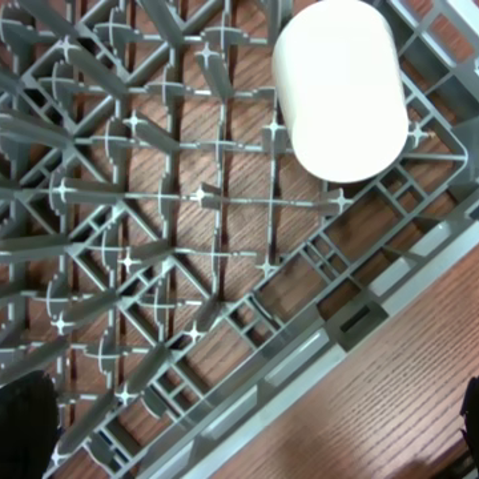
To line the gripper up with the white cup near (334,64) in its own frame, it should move 0.035 m right and 0.061 m up.
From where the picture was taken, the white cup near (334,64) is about 0.210 m away.
